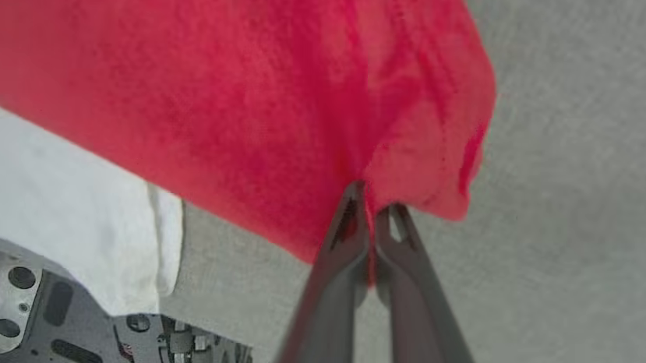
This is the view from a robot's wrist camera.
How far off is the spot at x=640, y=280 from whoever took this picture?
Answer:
I'd estimate 16.8 centimeters.
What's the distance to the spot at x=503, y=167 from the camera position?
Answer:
It's roughly 14.7 centimeters from the lens.
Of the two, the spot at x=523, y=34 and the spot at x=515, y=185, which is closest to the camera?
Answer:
Looks like the spot at x=523, y=34.
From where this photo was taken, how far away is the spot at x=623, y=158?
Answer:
It's roughly 14.5 centimeters from the lens.
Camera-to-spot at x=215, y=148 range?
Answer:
I'd estimate 14.3 centimeters.
